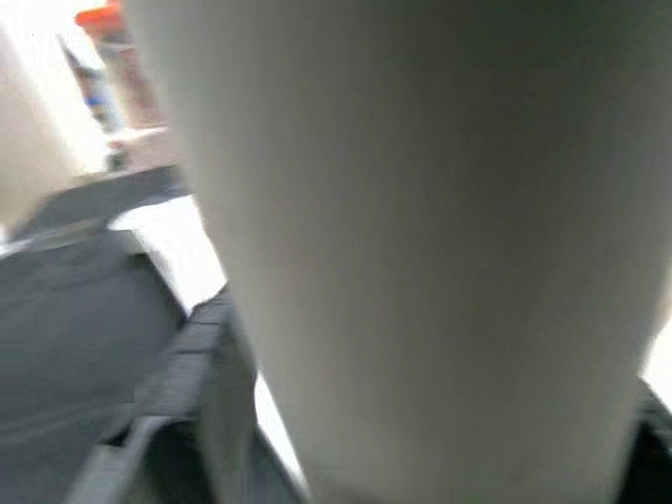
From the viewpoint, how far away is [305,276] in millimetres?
50

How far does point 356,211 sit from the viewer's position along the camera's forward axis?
0.142 ft

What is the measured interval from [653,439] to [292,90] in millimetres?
68

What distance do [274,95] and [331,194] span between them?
1.1 cm

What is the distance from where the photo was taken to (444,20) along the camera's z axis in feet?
0.111

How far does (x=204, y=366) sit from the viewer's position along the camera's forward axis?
2.61 inches

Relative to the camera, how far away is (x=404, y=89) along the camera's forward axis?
37mm

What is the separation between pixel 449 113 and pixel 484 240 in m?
0.013

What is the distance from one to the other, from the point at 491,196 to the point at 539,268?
1.0 centimetres

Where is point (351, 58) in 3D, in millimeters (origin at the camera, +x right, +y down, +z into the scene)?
(2, -17, 37)

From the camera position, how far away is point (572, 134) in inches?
1.48

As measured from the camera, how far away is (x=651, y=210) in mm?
44

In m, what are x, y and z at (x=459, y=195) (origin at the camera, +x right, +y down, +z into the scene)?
(0.012, -0.005, 0.040)

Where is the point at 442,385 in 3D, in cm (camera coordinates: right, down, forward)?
(1.4, 1.7, 5.2)

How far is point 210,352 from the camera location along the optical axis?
0.225ft

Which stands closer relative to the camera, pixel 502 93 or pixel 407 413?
pixel 502 93

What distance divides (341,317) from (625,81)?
3.7cm

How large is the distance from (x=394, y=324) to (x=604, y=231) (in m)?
0.024

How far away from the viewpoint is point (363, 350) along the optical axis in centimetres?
5.2

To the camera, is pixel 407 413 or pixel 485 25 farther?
pixel 407 413
